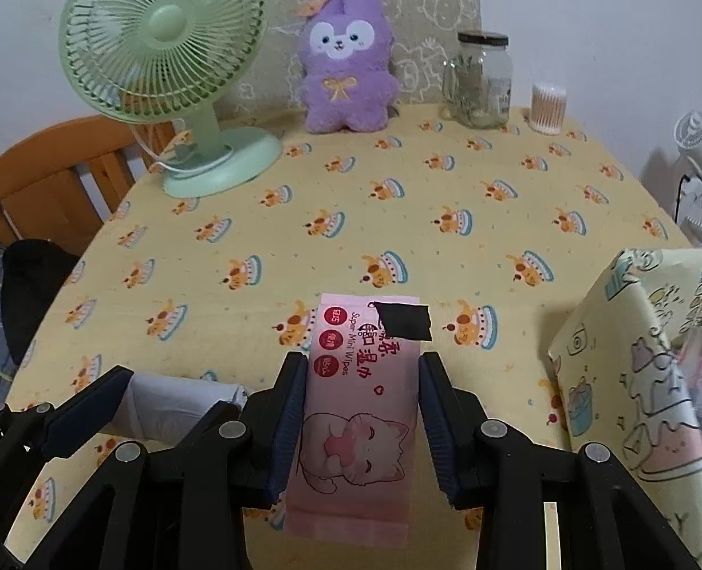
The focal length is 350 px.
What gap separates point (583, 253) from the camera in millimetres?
257

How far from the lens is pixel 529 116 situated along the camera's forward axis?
17.57 inches

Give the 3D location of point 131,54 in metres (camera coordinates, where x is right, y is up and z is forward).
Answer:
(-0.199, 0.203, 0.220)

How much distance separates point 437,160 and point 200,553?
16.21 inches

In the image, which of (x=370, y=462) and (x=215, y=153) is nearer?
(x=370, y=462)

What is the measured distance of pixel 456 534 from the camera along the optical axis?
138 millimetres

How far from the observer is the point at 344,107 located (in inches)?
17.01

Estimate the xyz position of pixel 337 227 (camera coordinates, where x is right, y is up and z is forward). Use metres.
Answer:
(-0.012, 0.051, 0.314)

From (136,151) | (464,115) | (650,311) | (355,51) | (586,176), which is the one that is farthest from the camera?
(136,151)

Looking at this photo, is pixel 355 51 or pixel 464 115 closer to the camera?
pixel 355 51

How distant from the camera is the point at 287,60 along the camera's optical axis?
0.48 m

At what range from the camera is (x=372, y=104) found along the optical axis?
431 millimetres

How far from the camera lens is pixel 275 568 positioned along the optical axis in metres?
0.13

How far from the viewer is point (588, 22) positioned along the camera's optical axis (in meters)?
0.37

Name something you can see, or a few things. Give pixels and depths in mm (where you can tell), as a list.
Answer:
- wipes pack (359, 414): 109 mm
- box (669, 368)
- tissue pack (176, 400): 124 mm

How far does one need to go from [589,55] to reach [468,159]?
0.38 meters

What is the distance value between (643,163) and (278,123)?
2.503 ft

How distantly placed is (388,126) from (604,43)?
44.6 cm
